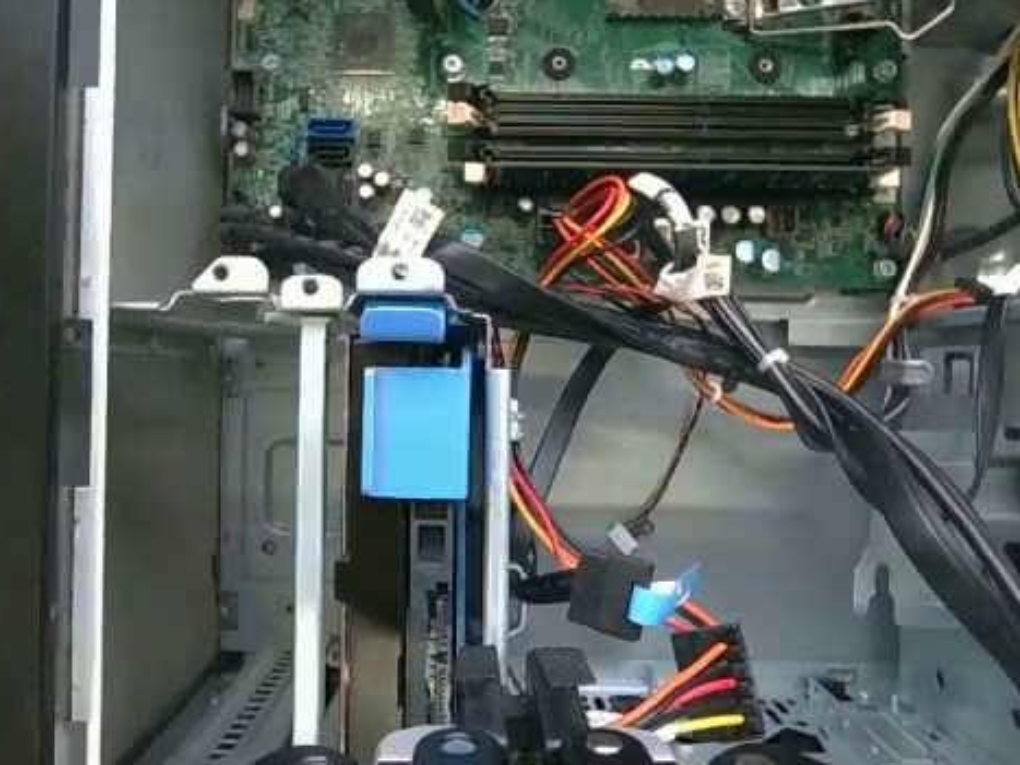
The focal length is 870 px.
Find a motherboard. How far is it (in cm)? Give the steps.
Pixel: (488, 18)
Edges: (232, 59), (900, 59)
Size in the image = 900 − 232 = 668 px
True size ≈ 24.3 cm
Distance from the camera = focal length × true size ÷ size in the image = 870 × 24.3 ÷ 668 = 31.6 cm
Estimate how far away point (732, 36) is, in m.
0.315
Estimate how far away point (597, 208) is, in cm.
27.4
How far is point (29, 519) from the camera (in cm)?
15.8
